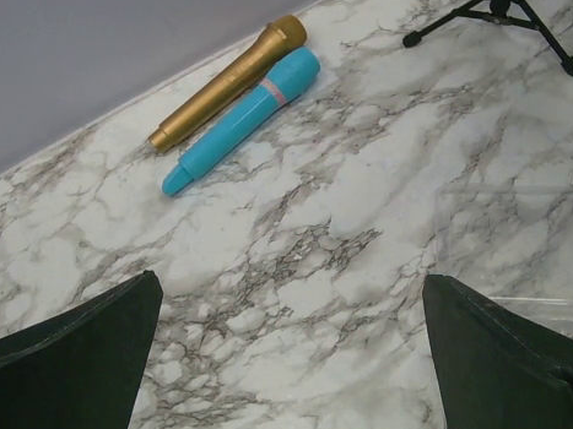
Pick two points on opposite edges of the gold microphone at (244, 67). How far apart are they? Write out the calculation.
Real size ≈ 23.0 cm
Endpoints: (152, 145), (299, 22)
Apparent size = √((299 − 152)² + (145 − 22)²) = 192 px
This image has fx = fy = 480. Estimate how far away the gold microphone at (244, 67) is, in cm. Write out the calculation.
Distance from the camera = focal length × real size ÷ apparent size = 480 × 23.0 ÷ 192 = 57.5 cm
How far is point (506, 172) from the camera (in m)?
0.506
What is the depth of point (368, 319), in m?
0.471
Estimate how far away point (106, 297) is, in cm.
12.3
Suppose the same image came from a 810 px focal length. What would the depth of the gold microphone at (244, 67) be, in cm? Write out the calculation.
Distance from the camera = focal length × real size ÷ apparent size = 810 × 23.0 ÷ 192 = 97.0 cm
